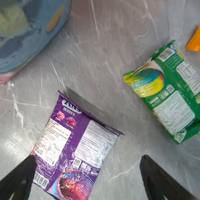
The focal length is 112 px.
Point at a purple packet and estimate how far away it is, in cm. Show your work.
Location: (78, 143)
Edge pixels: (40, 135), (100, 169)
Span in the image = √((100 - 40)² + (169 - 135)²) = 69 px
True span ≈ 11.7 cm
Depth = focal length · true span / span in the image = 112 · 11.7 / 69 = 19.0 cm
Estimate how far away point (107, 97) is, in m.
0.234
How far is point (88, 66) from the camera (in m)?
0.243
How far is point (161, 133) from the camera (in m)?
0.226
